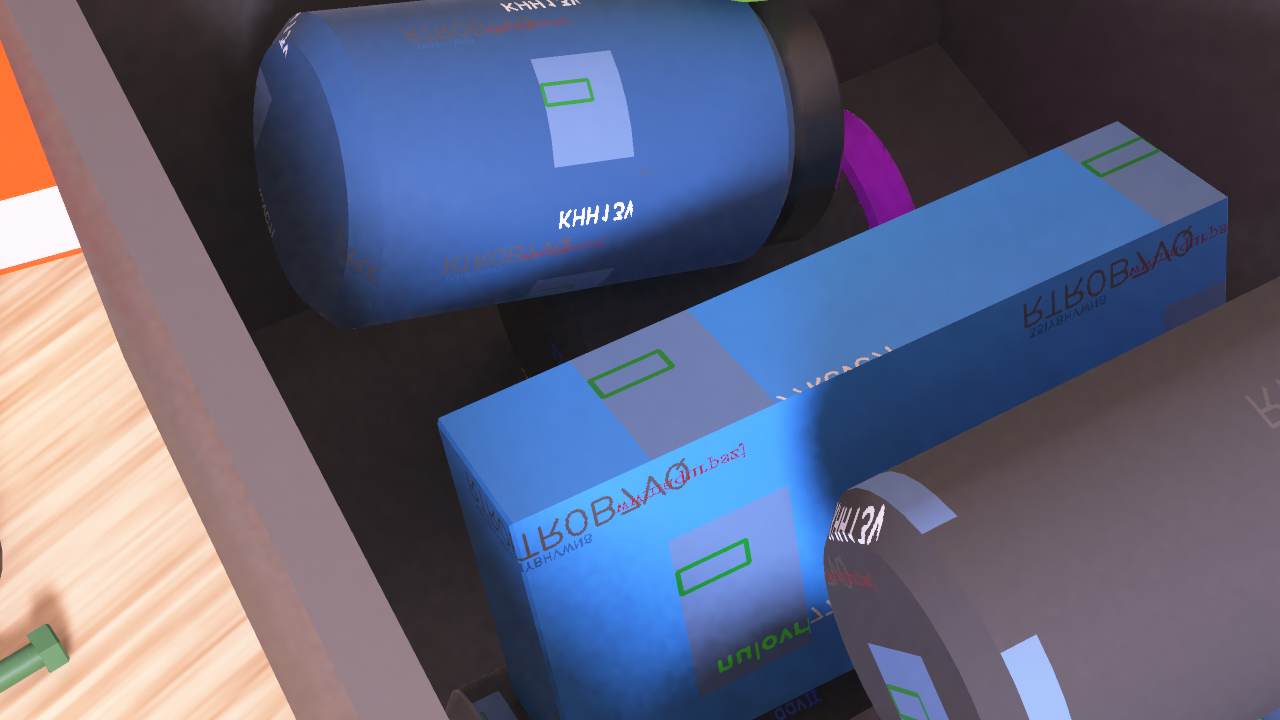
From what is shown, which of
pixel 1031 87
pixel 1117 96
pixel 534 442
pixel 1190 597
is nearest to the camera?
pixel 1190 597

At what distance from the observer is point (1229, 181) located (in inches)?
22.75

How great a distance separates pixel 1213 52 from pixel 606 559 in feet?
0.78

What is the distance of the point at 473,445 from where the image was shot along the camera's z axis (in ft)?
1.44

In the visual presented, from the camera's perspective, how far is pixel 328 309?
0.49 metres

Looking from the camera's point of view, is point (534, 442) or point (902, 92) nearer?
point (534, 442)

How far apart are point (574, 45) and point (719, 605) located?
0.451 feet

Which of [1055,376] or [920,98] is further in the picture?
[920,98]

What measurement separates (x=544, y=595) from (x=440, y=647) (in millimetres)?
161

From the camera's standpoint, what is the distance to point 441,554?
60.0cm

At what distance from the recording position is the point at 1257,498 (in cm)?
36.3

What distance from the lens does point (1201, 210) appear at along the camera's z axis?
461mm

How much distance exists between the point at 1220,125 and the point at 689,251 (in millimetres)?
158

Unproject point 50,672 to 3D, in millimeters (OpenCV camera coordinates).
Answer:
(-163, 86, 577)

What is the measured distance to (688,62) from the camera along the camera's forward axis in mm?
504

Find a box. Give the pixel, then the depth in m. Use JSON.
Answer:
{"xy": [787, 402], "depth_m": 0.434}

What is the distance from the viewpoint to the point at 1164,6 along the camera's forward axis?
22.50 inches

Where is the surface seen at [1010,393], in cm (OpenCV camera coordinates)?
(8.2, 0.7, 46.4)
